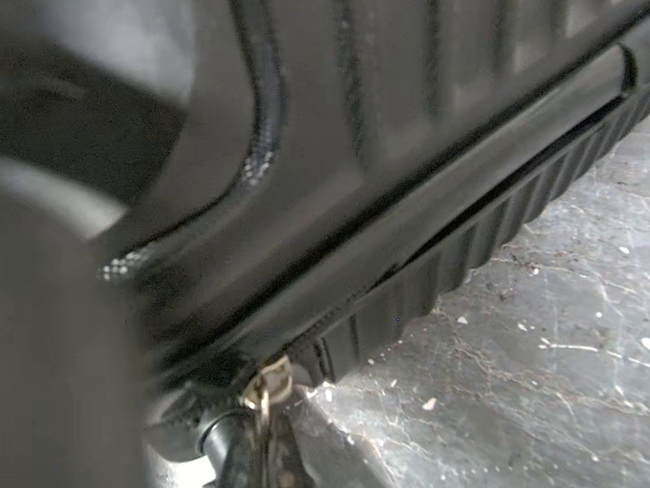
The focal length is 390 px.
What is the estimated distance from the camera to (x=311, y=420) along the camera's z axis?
19.8 cm

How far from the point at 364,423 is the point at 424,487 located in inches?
1.28

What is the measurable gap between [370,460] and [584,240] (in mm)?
160

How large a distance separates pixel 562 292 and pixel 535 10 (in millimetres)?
172

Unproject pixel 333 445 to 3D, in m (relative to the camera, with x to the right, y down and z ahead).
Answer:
(0.002, 0.087, 0.191)

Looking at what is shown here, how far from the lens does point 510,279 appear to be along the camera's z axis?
0.744 ft

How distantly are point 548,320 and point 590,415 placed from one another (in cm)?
4.1

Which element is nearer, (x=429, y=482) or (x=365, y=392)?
(x=429, y=482)

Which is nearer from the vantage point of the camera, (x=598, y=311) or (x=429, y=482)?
(x=429, y=482)

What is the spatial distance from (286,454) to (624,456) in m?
0.163

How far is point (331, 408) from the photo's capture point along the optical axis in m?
0.200

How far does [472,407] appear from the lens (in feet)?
0.639

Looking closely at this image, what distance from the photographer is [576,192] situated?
0.829 feet

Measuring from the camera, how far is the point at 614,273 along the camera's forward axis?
22.2 centimetres

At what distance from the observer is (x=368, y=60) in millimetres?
63

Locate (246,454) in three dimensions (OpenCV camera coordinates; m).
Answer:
(-0.017, 0.041, 0.084)

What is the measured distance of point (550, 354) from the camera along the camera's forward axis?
20.4cm

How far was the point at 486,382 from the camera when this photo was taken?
20.0cm

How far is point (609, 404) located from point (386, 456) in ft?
0.319

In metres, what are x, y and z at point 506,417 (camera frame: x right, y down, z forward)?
(0.078, 0.070, 0.191)
